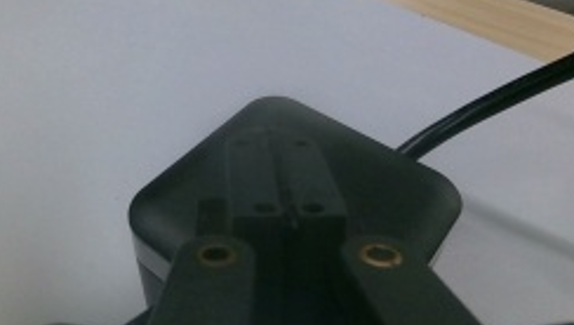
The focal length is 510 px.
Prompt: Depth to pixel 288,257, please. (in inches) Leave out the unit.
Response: 3.1

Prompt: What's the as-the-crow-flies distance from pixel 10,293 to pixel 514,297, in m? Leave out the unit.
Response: 0.160

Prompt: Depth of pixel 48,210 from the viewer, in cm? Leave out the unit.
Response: 17.8

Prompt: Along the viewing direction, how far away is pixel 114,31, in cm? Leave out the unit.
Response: 25.9

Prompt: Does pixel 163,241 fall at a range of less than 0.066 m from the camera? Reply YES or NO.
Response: NO

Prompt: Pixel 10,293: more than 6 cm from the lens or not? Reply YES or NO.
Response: YES

